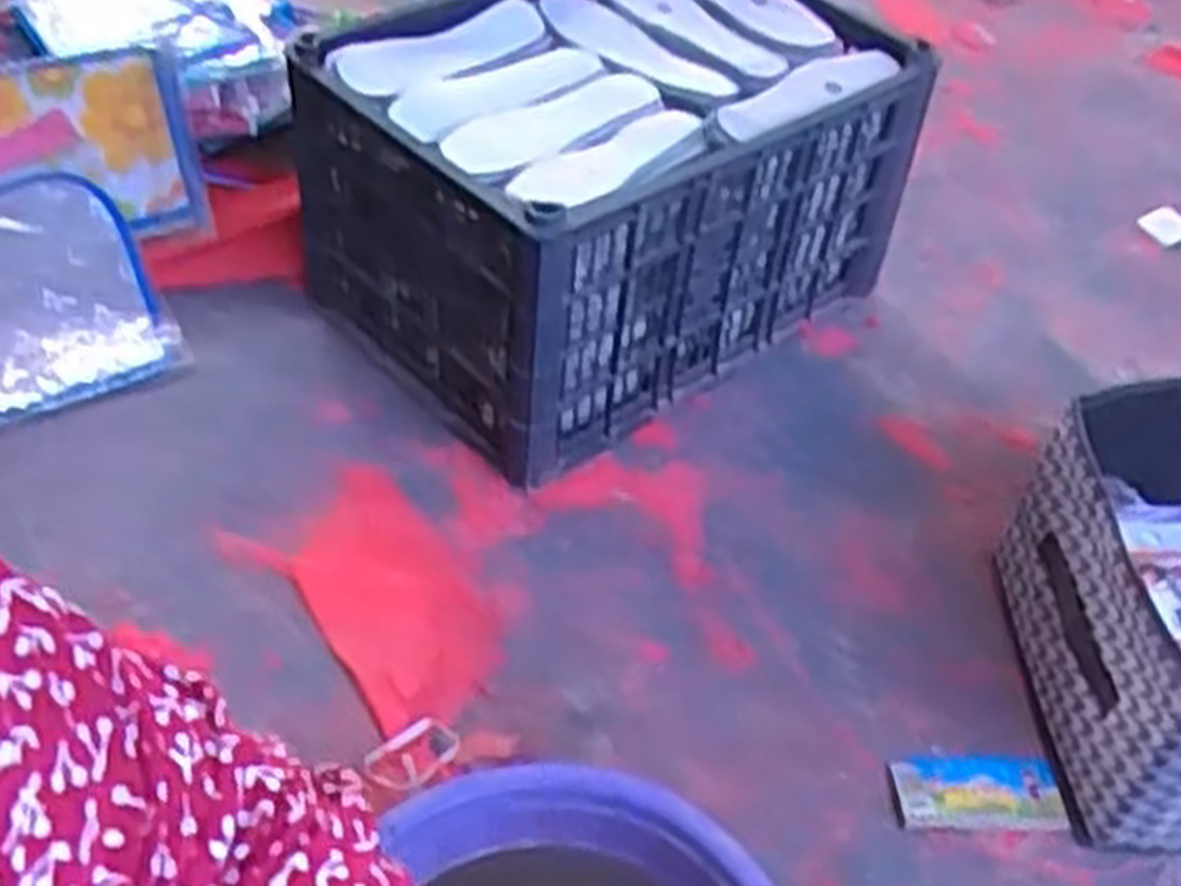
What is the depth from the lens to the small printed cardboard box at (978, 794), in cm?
95.8
